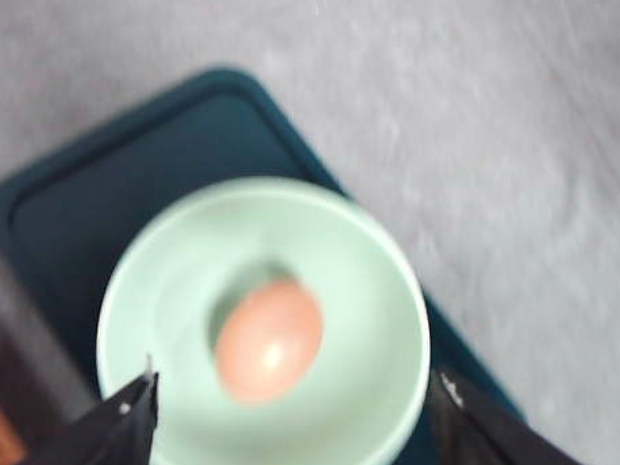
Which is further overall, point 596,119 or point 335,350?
point 596,119

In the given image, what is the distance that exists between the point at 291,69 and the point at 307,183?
0.073 m

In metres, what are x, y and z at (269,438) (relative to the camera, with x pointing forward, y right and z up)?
(0.278, -0.018, -0.094)

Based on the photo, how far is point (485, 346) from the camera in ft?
1.080

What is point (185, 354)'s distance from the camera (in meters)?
0.295

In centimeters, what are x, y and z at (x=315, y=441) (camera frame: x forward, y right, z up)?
(27.0, 0.2, -9.2)

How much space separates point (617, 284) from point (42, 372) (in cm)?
31.0

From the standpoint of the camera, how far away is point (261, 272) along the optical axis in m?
0.311

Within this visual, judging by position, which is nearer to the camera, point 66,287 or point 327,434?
point 327,434

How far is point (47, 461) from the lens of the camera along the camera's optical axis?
0.089 metres

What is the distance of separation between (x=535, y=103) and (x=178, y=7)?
8.77 inches

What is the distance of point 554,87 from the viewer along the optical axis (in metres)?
0.385

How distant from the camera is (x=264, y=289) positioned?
303mm

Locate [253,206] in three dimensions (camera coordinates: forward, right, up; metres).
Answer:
(0.284, -0.026, 0.012)

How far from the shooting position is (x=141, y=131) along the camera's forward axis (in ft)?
1.095

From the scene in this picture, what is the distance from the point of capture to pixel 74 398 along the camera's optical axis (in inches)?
11.46

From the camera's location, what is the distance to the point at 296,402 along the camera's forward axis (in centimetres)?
29.8

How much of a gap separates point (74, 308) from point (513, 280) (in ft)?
0.765

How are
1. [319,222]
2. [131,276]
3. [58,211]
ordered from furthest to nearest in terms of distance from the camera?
[58,211] → [319,222] → [131,276]

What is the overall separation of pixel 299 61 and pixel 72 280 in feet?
0.586

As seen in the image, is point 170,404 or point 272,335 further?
point 272,335

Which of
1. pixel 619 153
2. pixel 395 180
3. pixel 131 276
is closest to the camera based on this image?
pixel 131 276

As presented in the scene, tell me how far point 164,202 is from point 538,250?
8.27 inches
